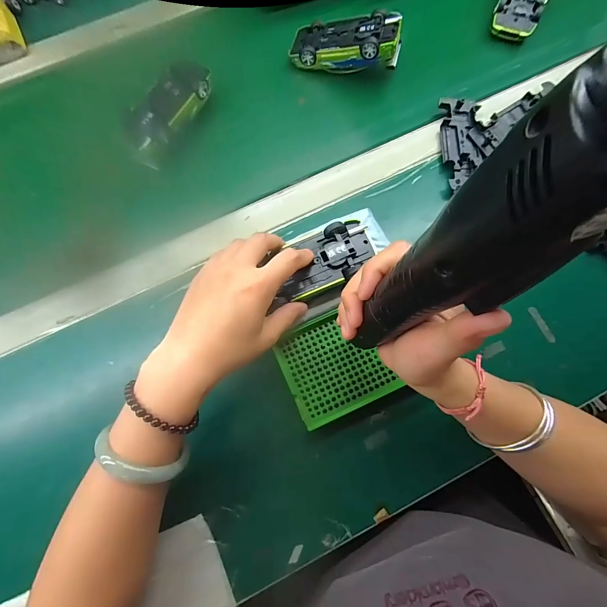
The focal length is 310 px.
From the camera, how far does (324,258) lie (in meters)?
0.281

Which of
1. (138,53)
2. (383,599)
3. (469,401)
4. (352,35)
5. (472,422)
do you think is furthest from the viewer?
(138,53)

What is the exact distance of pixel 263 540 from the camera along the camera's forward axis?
0.284 m

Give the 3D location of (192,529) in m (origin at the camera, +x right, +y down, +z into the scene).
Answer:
(-0.100, 0.203, 0.268)

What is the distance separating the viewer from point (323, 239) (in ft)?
0.943

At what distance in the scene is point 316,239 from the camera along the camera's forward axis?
287 mm

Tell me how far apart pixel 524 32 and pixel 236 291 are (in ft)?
1.645

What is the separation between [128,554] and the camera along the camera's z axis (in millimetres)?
218

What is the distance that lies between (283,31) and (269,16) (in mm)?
36

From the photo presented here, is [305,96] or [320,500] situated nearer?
[320,500]

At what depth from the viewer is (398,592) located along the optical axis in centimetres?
18.1

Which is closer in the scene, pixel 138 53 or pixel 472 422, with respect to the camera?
pixel 472 422

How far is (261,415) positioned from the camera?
32.8cm

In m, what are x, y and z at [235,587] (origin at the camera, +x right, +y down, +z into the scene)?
(-0.060, 0.247, 0.259)

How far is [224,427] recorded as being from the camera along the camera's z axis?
308mm

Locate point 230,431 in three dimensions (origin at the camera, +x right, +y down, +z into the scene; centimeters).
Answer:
(-7.5, 13.2, 31.0)

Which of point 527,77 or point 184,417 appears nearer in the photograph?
point 184,417

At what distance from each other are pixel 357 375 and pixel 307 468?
0.121 m

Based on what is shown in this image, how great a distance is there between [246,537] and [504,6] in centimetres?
68.0

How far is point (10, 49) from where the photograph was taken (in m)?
0.398

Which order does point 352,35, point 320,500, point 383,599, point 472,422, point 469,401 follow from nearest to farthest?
point 383,599, point 469,401, point 472,422, point 320,500, point 352,35

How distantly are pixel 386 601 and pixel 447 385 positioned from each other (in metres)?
0.136

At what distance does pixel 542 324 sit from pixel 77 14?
709 millimetres
